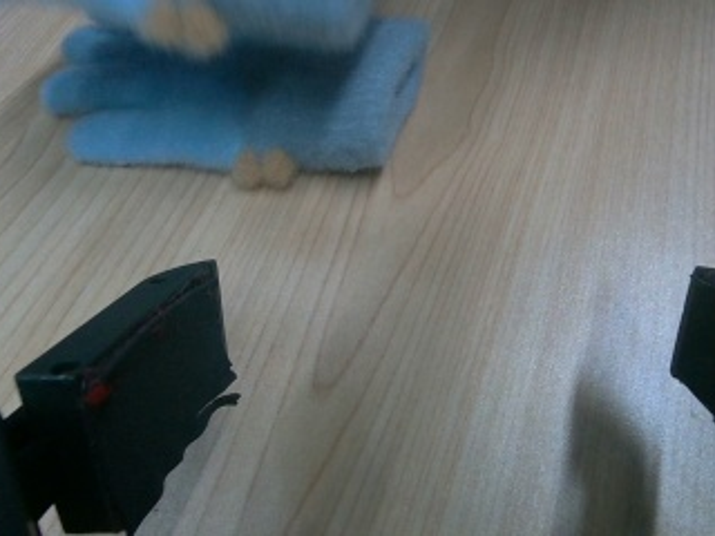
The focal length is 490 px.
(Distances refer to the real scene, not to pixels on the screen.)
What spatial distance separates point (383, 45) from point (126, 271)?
0.100 metres

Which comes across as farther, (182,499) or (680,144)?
(680,144)

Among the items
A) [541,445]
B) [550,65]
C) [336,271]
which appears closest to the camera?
[541,445]

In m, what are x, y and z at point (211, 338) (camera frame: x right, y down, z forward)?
(-0.024, 0.012, 0.084)

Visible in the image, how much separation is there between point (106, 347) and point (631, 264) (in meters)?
0.120

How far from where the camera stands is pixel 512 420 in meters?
0.107

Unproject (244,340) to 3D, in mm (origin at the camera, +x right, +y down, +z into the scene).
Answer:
(-28, 18, 125)

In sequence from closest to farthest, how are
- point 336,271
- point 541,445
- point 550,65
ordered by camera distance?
point 541,445, point 336,271, point 550,65

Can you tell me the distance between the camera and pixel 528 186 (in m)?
0.138

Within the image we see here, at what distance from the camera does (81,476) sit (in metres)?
0.065

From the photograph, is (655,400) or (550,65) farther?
(550,65)

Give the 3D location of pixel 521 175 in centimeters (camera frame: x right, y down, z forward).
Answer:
(4.9, -2.8, 14.0)

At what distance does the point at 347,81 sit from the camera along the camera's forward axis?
5.71 inches

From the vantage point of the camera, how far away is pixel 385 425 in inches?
4.35

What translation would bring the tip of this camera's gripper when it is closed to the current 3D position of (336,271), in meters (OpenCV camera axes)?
(-0.026, -0.007, 0.020)

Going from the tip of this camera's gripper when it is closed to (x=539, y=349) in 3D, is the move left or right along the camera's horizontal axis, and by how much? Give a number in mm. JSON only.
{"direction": "right", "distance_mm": 24}

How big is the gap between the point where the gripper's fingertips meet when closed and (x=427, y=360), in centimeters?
1.6

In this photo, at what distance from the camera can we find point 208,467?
0.111 metres

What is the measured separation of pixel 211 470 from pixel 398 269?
0.065 meters

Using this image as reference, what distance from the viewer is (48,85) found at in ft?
0.574

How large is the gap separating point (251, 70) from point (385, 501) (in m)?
0.129

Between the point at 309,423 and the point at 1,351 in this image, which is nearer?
the point at 309,423

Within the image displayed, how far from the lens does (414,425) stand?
0.110m

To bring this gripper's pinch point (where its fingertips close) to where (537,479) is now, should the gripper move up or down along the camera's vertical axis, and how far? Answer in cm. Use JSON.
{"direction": "down", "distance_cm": 3.8}

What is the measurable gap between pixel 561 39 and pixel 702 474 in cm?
14.5

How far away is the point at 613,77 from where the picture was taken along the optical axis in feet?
0.511

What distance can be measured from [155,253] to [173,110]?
48mm
